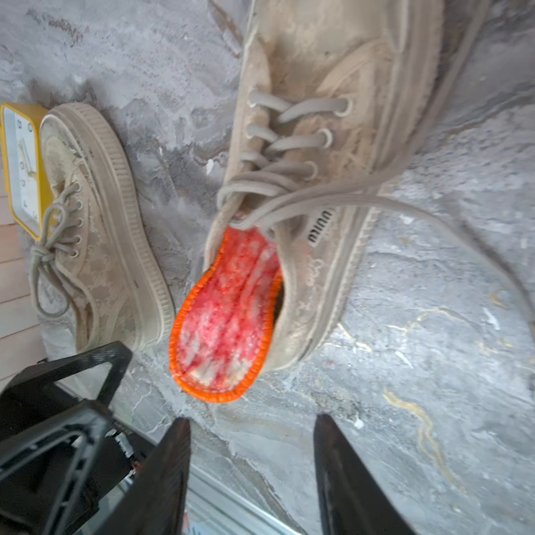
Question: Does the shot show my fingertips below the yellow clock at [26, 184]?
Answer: Yes.

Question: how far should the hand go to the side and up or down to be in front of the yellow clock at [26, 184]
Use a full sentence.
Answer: Centering the claw on the yellow clock at [26, 184] means moving it 29.1 cm to the left and 0.2 cm up.

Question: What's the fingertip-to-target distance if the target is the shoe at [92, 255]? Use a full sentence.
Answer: The gap from the gripper tips to the shoe at [92, 255] is around 24.9 cm.

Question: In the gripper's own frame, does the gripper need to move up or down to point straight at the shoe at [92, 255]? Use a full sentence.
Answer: To aim directly at the shoe at [92, 255], the end effector must shift, in its own frame, down.

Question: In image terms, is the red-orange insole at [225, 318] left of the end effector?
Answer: Yes.

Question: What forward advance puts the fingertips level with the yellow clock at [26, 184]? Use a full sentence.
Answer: The remaining forward travel before the fingers are even with the yellow clock at [26, 184] is 31.5 cm.

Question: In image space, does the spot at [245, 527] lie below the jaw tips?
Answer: Yes.

